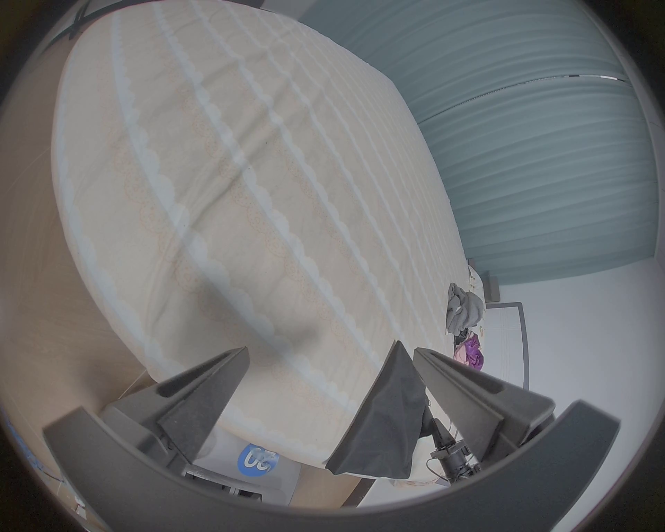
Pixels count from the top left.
The distance from the camera to pixel (309, 147) is 211 millimeters.
The distance of pixel (222, 260) from pixel (249, 420) is about 144 millimeters.
The estimated distance from pixel (488, 182) to pixel (291, 189) is 1655 millimeters.
The Euclidean distance from pixel (189, 192) to pixel (309, 147) measures 161 millimeters.
From where the picture was taken, pixel (222, 260) is about 129 millimeters away.
Of pixel (233, 155) and pixel (488, 182), the one farther from the camera is pixel (488, 182).
In this photo, of pixel (189, 192) and pixel (291, 189), the more distant one is pixel (291, 189).
Pixel (249, 420) has a depth from the camera of 121 millimeters.
